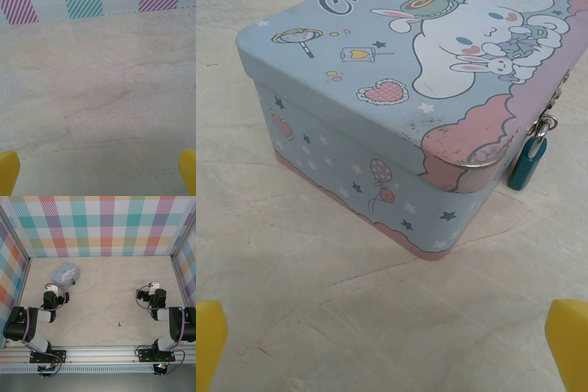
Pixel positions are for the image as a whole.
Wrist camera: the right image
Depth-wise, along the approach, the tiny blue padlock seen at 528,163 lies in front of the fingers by 3.9 in.
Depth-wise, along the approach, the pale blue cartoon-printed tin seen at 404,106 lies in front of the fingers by 2.1 in.
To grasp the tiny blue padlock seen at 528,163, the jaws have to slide right.
